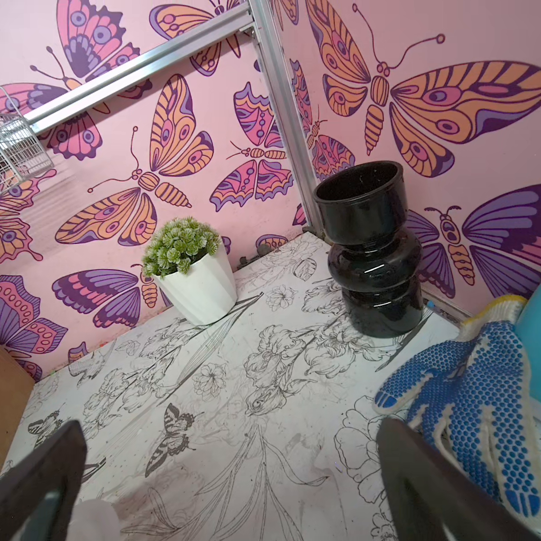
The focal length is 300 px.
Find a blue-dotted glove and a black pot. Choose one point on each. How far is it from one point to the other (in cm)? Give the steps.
Blue-dotted glove: pixel (464, 380), depth ≈ 25.3 cm
Black pot: pixel (373, 258), depth ≈ 33.7 cm
Offset in the image plane ≈ 10.4 cm
Depth offset = 33.7 - 25.3 = 8.4 cm
Total distance = √(offset in the image plane² + depth offset²) = √(10.4² + 8.4²) = 13.4 cm
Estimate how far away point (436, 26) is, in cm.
28.0
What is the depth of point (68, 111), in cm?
50.1
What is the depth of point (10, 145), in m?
0.50
